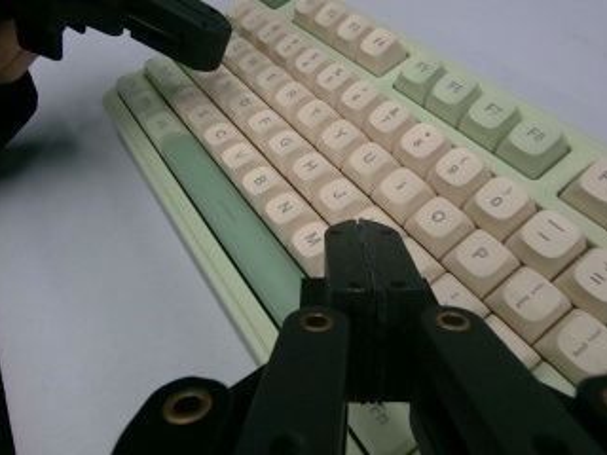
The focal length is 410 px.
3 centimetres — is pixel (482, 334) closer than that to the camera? Nope
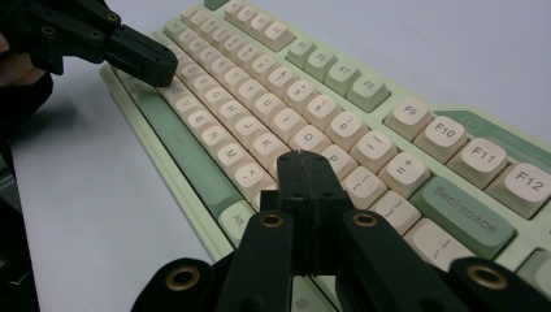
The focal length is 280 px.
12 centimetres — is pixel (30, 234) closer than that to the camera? Nope
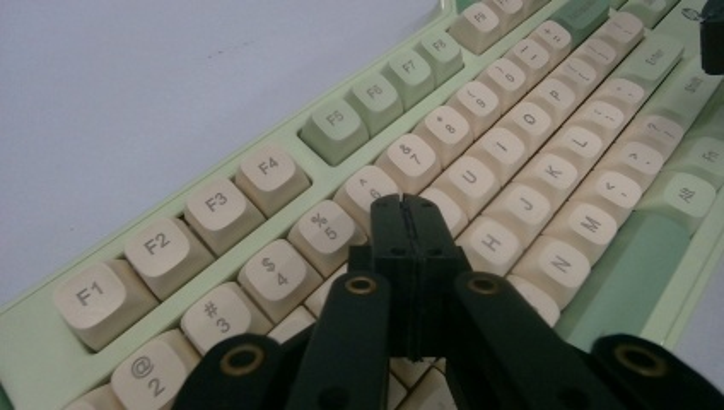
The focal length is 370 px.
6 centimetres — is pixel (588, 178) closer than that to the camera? Nope
